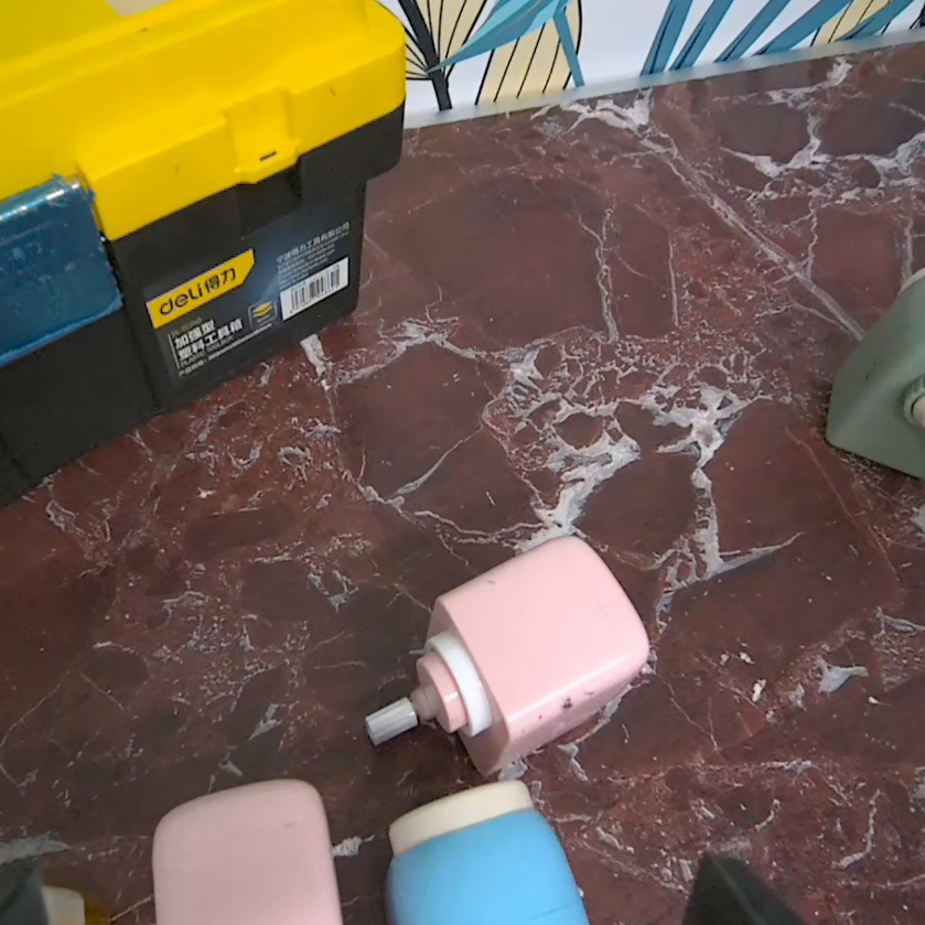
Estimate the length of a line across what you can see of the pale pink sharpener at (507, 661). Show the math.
True size ~ 11.5 cm
Edges: (373, 740), (624, 593)
Apparent size = sqrt((624 - 373)**2 + (740 - 593)**2) = 291 px
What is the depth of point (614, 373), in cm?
42.0
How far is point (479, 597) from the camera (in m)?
0.268
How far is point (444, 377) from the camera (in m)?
0.413
